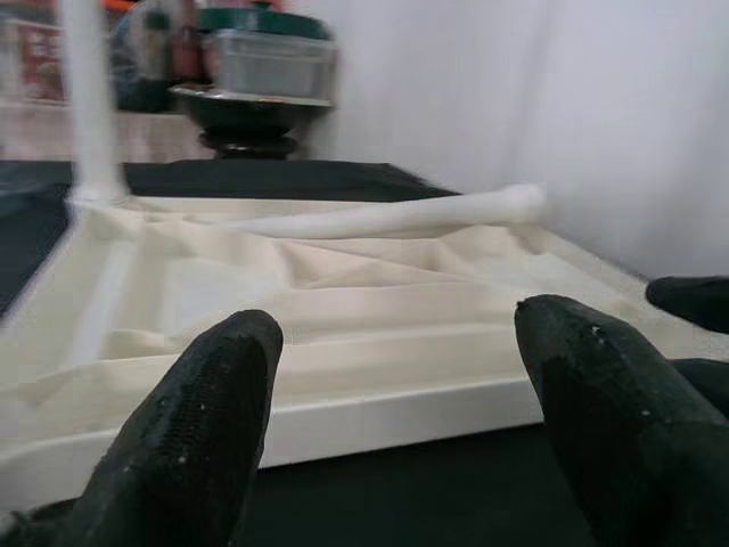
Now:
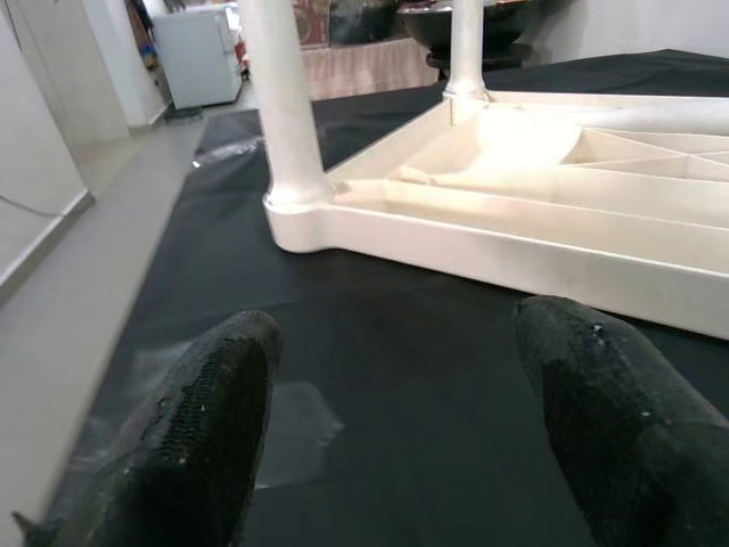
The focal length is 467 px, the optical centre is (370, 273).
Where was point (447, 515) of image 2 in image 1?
out of view
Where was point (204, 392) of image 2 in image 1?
on the gripper
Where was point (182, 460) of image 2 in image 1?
on the gripper
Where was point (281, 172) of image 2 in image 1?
out of view
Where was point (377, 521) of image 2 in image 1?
out of view
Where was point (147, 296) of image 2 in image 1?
out of view
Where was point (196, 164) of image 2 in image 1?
out of view
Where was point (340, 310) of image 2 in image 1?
out of view
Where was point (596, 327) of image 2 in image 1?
on the gripper
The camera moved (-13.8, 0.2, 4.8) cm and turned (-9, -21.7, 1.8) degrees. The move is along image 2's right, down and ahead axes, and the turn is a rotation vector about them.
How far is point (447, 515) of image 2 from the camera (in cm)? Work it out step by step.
In image 1: out of view, so can't triangulate
Depth: about 15.7 cm
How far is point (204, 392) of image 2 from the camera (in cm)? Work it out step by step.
In image 1: it moves with the camera, so can't triangulate
Depth: about 6.8 cm
